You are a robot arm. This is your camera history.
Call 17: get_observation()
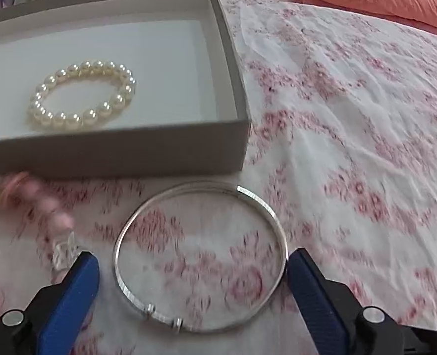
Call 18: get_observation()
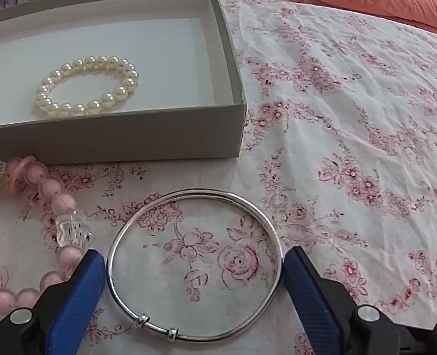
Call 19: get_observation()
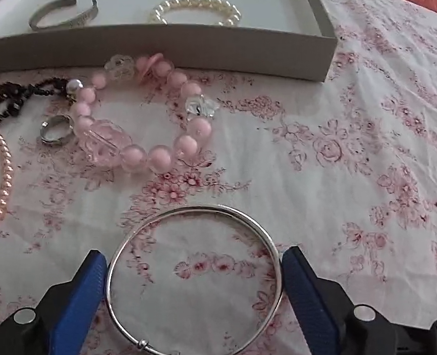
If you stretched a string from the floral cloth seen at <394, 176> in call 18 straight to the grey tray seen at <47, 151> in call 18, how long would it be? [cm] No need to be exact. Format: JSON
{"estimate_cm": 19}
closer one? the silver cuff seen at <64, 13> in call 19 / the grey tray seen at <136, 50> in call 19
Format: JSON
{"estimate": "grey tray"}
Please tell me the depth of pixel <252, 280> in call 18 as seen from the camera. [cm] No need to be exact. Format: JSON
{"estimate_cm": 12}
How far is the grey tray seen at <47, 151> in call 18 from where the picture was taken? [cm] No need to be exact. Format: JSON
{"estimate_cm": 13}
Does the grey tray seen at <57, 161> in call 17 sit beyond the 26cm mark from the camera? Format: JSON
{"estimate": false}
